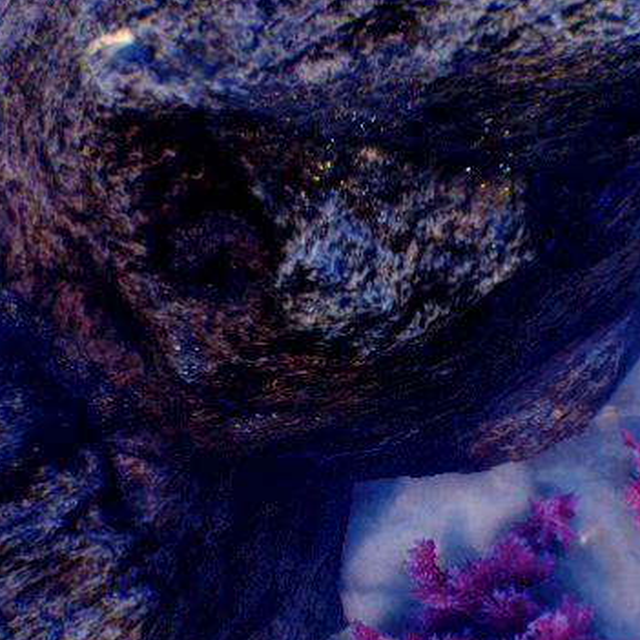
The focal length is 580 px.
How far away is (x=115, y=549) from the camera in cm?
226

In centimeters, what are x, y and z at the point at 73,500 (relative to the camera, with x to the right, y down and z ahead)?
(-96, 72, 230)

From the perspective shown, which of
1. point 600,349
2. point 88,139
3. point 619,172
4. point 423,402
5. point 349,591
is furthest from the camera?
point 600,349

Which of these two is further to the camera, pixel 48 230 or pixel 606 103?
pixel 48 230

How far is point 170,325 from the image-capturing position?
2.11 m

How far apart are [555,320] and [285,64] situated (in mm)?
1728

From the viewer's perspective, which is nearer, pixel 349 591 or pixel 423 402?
pixel 423 402

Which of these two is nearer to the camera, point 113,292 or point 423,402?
point 113,292

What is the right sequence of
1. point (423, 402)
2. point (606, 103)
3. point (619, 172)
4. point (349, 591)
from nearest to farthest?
1. point (606, 103)
2. point (619, 172)
3. point (423, 402)
4. point (349, 591)

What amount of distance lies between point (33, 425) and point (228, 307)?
1144 mm

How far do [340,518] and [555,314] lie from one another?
208 cm

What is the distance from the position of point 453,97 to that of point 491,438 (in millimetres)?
2701

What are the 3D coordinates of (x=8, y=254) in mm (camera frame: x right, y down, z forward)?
(-1211, -234, 2457)

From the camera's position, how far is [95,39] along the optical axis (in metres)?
1.83

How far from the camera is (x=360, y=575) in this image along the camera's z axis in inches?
143

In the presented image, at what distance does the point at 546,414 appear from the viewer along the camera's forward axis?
3848 millimetres

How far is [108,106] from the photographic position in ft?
5.70

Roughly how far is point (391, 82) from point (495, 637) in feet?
9.61

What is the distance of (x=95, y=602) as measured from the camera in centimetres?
216

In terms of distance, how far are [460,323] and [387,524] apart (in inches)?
96.7

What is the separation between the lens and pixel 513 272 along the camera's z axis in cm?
183

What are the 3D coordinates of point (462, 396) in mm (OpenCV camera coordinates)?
(629, 345, 2487)

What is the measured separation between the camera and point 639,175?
220cm
